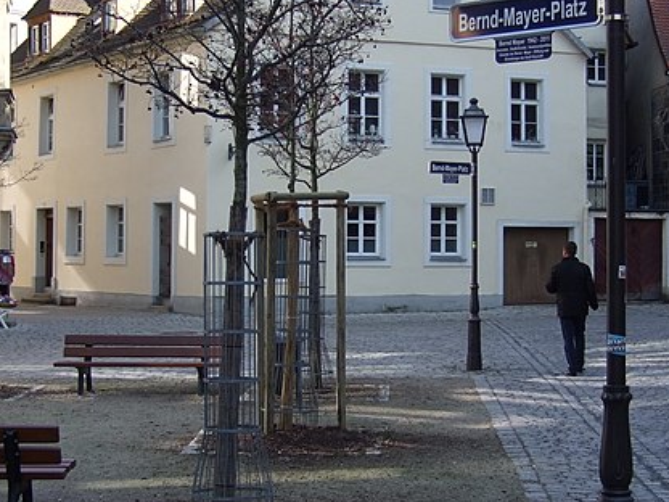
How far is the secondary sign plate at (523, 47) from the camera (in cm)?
860.2
